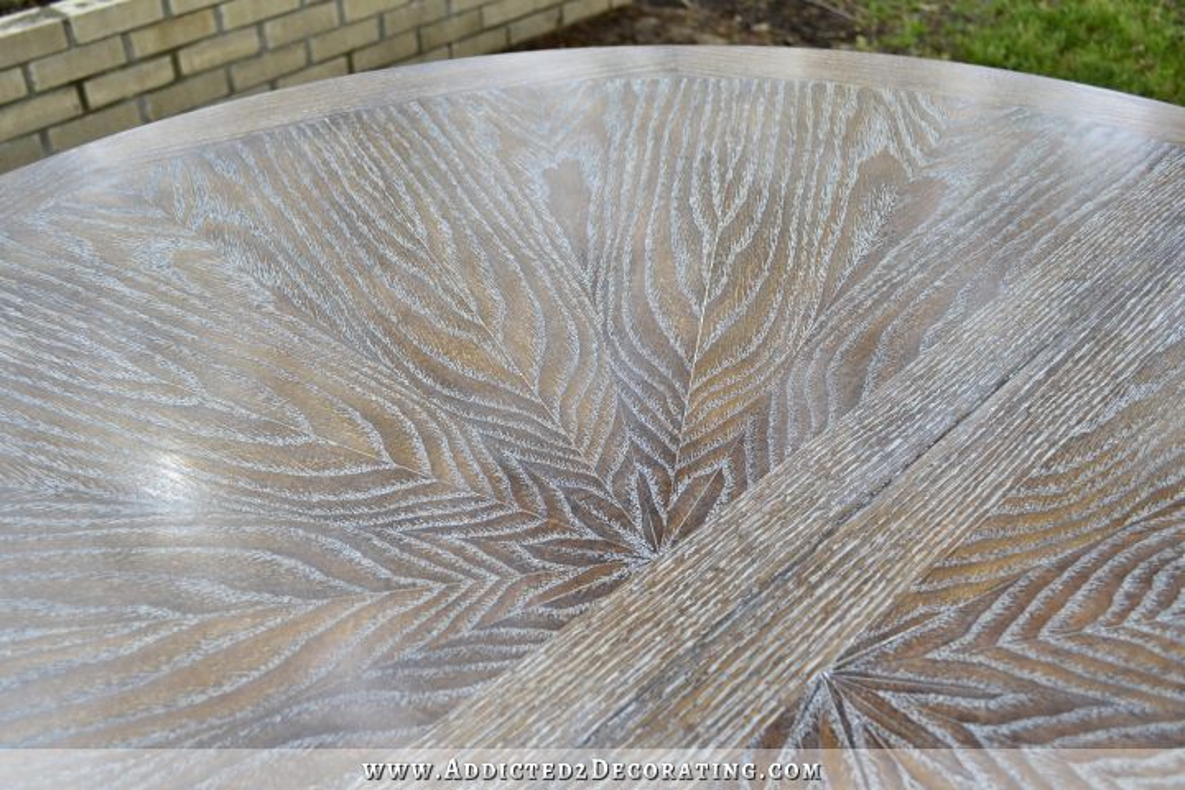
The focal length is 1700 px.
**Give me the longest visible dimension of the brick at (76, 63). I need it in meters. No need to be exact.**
approximately 0.2 metres

